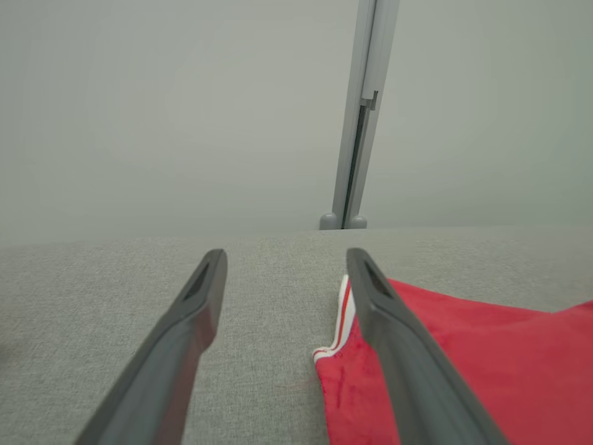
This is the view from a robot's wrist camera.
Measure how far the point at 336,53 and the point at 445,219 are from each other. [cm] Around 45.2 centimeters.
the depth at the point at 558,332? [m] Around 0.183 meters.
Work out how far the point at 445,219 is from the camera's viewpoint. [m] Around 0.736 meters.
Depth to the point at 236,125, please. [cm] Around 59.1 centimeters.
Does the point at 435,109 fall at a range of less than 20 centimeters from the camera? No.
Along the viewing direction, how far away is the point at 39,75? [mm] Around 504 millimeters.
